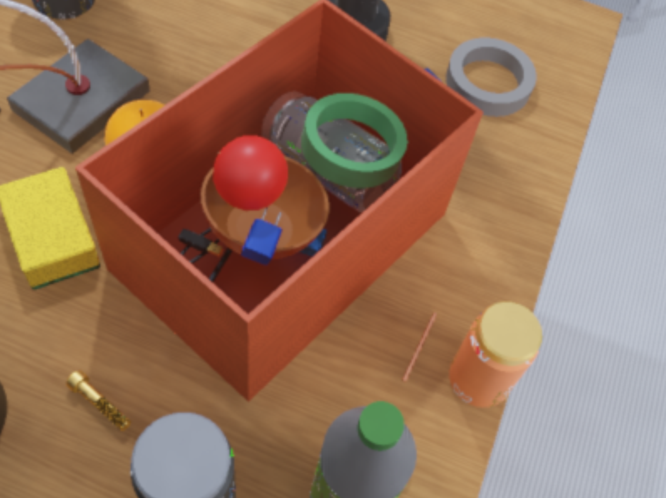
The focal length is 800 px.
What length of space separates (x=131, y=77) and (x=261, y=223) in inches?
12.57

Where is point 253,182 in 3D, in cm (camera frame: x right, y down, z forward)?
(-6.6, -5.5, 66.4)

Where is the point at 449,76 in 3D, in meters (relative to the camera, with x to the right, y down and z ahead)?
(0.140, -0.208, 0.961)

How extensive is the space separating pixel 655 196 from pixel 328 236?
1.235m

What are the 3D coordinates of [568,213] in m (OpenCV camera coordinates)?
(0.525, -0.080, 1.776)

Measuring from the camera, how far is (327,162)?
70.9 centimetres

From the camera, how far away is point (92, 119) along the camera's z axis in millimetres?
866

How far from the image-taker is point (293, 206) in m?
0.789

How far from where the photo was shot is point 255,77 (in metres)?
0.777

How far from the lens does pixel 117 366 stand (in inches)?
29.57

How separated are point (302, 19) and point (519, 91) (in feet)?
1.007

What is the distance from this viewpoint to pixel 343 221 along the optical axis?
2.802 feet

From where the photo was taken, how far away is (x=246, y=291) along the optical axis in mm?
800

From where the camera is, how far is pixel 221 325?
65.0 centimetres

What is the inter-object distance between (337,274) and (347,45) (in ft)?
0.813

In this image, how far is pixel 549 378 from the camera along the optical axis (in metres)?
1.563
